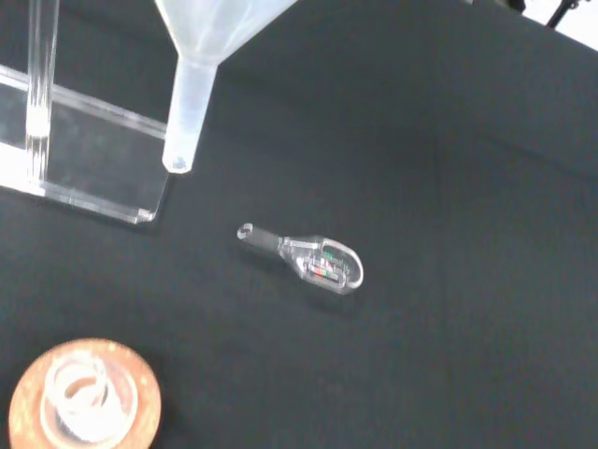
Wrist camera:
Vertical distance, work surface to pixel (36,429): 0.023 m
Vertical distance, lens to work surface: 0.367 m
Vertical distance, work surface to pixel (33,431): 0.023 m
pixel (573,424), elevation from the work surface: 0.000 m
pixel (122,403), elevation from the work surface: 0.029 m
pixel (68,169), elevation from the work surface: 0.000 m
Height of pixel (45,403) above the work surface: 0.029 m
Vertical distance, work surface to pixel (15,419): 0.020 m
